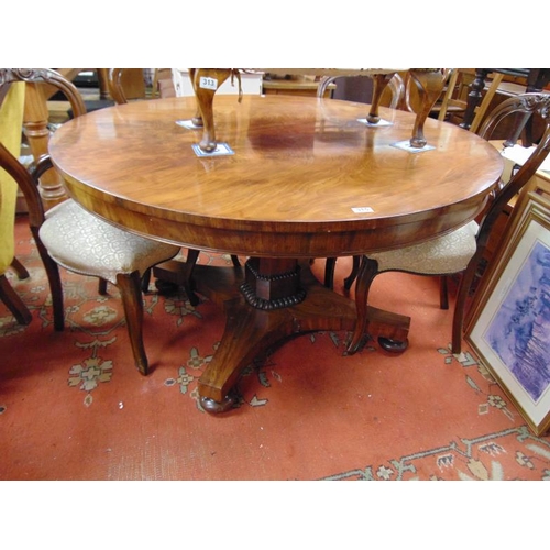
* **more distant: the carved column base or the chair seat cushion at [98, 244]:** The carved column base.
* **measured depth of the chair leg at [133, 316]:** 1.64 m.
* **the surface at [371, 470] z-depth:** 1.55 m.
* **distance from camera to the surface at [512, 468]:** 1.57 m.
* **the surface at [283, 361] range from camera:** 1.89 m.
